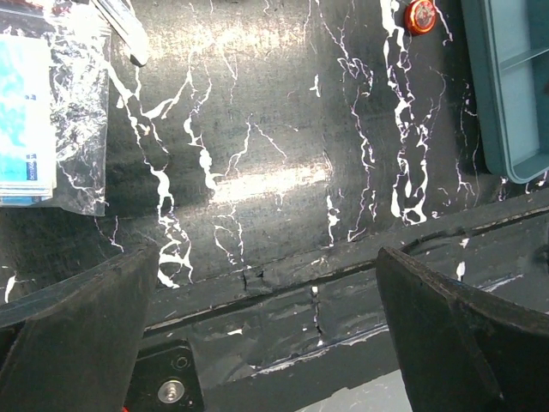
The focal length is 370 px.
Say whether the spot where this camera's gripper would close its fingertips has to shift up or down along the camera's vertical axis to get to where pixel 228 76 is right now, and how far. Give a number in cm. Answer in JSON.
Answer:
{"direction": "up", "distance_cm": 10.9}

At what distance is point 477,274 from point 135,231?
346mm

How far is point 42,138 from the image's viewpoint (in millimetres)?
221

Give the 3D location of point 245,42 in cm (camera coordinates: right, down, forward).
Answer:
(-2.0, -11.4, 25.8)

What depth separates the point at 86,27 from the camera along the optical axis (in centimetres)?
22.2

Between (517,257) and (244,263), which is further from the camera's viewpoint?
(517,257)

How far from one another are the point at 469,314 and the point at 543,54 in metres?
0.366

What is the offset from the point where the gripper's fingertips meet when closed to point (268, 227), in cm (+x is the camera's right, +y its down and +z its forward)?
(-0.1, -0.2, 14.5)

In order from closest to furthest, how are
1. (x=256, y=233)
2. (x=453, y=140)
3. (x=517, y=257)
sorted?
(x=256, y=233) → (x=453, y=140) → (x=517, y=257)

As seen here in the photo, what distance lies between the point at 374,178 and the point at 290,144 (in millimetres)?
85

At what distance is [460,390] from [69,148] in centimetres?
23.8

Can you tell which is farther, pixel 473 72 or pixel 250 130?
pixel 473 72

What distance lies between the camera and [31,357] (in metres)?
0.070

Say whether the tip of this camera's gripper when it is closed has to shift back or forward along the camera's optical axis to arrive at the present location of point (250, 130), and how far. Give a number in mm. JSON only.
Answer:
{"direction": "forward", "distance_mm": 123}

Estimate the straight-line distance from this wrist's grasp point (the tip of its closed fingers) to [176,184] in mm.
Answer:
135

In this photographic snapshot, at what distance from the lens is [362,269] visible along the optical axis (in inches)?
13.44

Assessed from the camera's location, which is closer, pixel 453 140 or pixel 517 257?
pixel 453 140

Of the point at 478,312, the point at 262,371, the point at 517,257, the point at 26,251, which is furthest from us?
the point at 517,257

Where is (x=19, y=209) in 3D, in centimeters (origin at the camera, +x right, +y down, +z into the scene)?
(-16.1, 0.2, 23.0)

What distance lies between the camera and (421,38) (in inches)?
12.07

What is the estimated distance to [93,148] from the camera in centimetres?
23.7

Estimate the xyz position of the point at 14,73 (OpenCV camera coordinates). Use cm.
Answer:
(-15.1, -7.7, 21.2)

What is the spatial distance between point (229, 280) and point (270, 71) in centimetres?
16.2

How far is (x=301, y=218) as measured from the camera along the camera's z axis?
0.303 m

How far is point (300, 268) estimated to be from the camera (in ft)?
1.041

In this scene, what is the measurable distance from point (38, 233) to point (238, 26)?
19.1cm

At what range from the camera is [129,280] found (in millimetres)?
119
